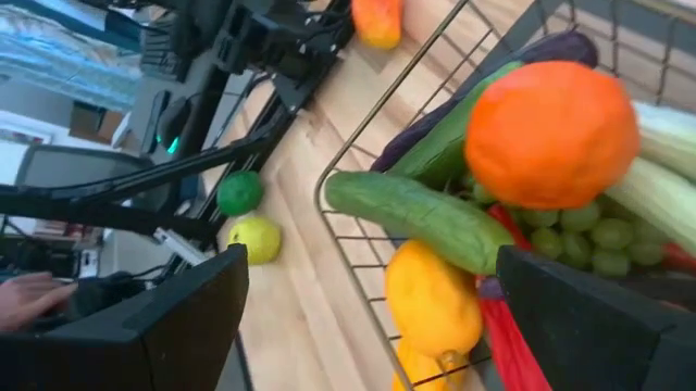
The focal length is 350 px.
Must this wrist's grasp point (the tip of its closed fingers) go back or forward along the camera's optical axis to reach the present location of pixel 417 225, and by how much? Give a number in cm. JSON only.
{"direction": "forward", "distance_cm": 9.5}

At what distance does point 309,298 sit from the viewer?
46.4 centimetres

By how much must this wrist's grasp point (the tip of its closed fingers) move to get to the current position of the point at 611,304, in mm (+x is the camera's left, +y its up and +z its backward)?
(-42, -2, 41)

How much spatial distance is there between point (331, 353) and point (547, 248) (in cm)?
29.5

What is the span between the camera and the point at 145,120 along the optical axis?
980 mm

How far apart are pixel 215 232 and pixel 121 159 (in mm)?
1630

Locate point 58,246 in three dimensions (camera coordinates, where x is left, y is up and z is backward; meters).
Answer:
(3.105, -0.508, -3.792)

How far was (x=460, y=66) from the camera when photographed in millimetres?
373

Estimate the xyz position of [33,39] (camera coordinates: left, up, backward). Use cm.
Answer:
(350.9, 180.8, -395.1)

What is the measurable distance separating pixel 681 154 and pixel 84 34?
613.1 centimetres

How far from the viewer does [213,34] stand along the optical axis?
43.5 centimetres

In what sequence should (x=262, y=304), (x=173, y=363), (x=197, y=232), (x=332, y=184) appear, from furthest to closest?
(x=197, y=232) → (x=262, y=304) → (x=332, y=184) → (x=173, y=363)

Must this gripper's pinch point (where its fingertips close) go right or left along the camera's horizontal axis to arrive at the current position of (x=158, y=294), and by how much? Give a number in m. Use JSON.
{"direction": "left", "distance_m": 0.048}

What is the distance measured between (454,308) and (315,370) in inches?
11.48

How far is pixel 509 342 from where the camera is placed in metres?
0.19

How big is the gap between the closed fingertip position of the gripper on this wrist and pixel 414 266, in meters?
0.11

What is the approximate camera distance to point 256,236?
1.638ft

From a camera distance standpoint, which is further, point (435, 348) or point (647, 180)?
point (435, 348)

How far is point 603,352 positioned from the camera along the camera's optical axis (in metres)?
0.07

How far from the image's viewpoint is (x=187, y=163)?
56.7cm

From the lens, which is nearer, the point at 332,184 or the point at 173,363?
the point at 173,363

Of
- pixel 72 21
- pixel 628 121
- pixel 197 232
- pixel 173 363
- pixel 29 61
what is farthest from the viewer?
pixel 72 21

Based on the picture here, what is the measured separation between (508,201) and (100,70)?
4995 millimetres

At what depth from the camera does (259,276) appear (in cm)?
55.7

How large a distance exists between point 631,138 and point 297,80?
467mm

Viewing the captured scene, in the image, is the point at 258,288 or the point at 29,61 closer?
the point at 258,288

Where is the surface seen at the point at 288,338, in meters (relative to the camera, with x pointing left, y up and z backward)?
(0.075, -0.188, -0.476)
